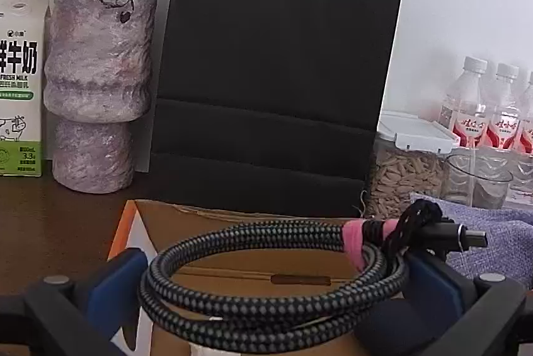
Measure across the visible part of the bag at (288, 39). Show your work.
True span ≈ 25.0 cm
Edges: (167, 19), (389, 57)
Span in pixels = √((389 - 167)² + (57 - 19)²) = 225 px
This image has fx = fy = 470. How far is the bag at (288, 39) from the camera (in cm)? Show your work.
Depth = focal length · true span / span in pixels = 470 · 25.0 / 225 = 52.2 cm
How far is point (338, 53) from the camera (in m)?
0.516
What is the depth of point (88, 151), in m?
0.528
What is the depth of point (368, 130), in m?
0.539
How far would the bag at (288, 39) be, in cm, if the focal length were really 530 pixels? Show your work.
Depth = focal length · true span / span in pixels = 530 · 25.0 / 225 = 58.9 cm
